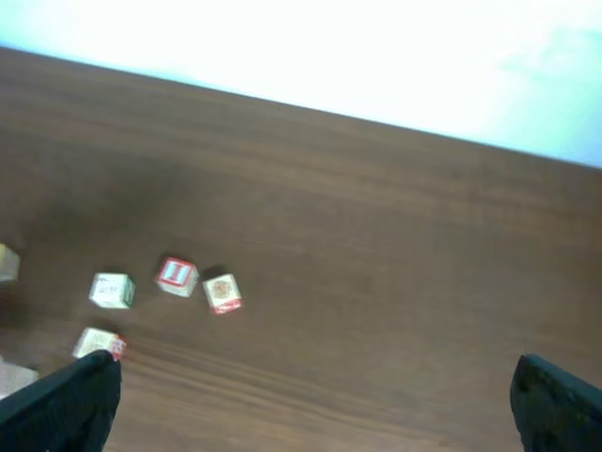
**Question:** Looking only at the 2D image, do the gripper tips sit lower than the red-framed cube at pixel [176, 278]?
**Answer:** Yes.

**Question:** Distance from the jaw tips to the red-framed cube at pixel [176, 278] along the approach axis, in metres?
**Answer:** 0.305 metres.

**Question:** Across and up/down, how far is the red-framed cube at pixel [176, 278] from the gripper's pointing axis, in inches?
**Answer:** 6.0 inches left, 6.5 inches down.

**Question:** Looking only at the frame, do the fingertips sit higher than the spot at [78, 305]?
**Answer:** No.

